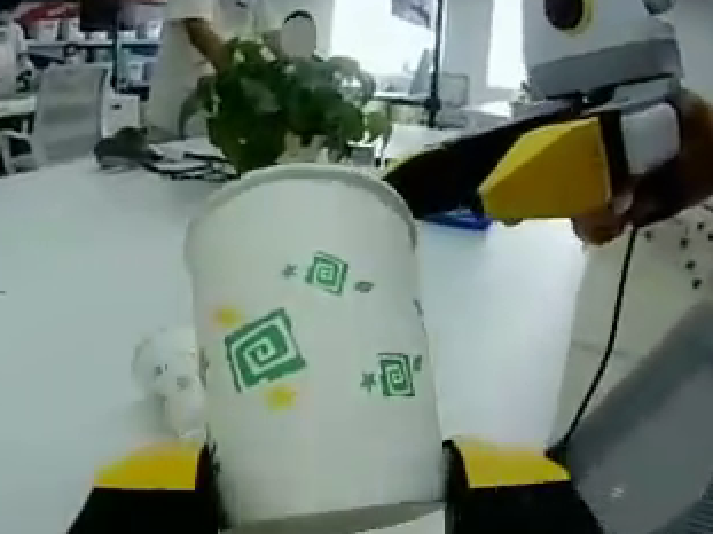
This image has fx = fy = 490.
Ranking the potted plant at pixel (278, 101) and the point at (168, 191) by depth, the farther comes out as the point at (168, 191).
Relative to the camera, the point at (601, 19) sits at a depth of 181 millimetres.
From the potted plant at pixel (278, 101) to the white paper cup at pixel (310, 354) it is 769 millimetres.
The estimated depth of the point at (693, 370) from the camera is 265 millimetres.
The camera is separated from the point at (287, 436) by 88 millimetres.
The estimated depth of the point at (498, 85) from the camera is 5387 millimetres.
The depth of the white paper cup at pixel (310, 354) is 96 millimetres.
